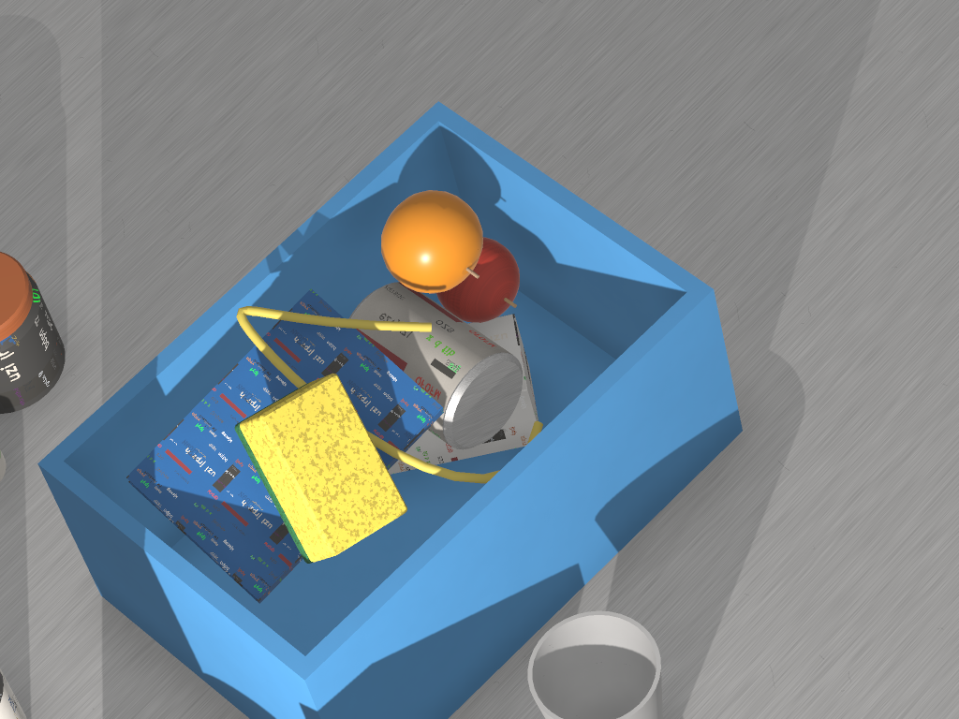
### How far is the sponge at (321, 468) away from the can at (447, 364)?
0.13 meters

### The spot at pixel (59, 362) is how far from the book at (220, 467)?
0.29 meters

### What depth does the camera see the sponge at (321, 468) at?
2.48 meters

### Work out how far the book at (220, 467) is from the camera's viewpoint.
2.54 meters

